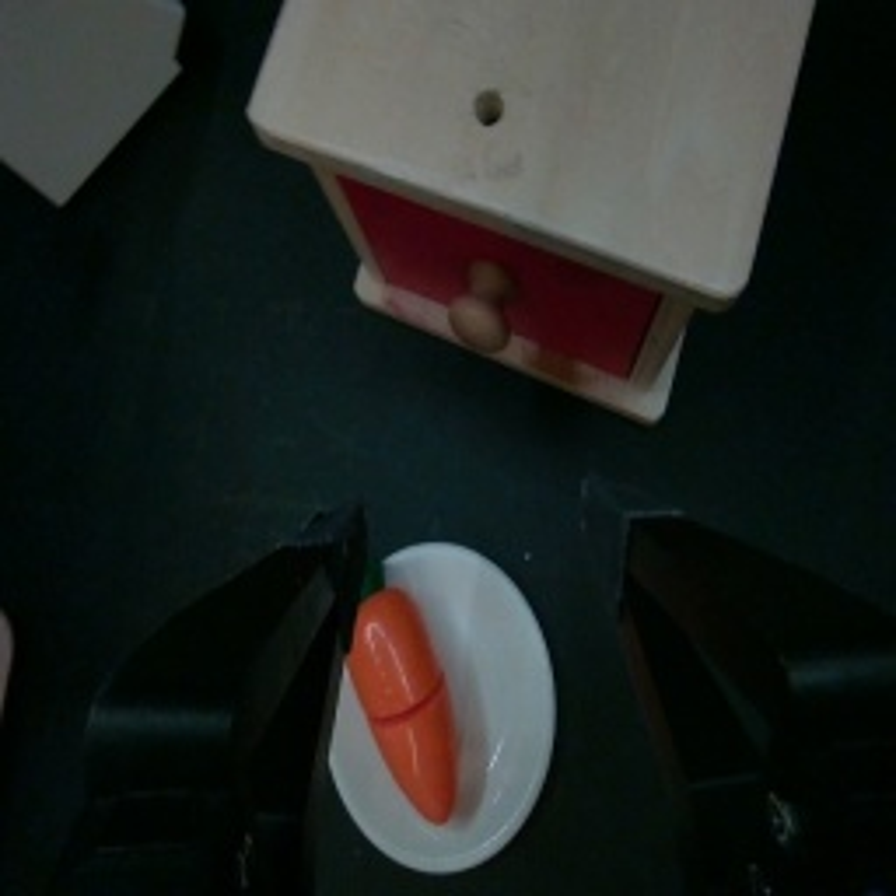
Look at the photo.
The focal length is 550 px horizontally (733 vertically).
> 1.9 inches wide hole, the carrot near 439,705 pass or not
yes
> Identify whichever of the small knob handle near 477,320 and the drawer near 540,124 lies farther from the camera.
Looks like the small knob handle.
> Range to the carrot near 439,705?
Its depth is about 22.2 centimeters.
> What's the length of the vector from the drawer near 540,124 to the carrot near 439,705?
Somewhere around 16.4 centimeters.
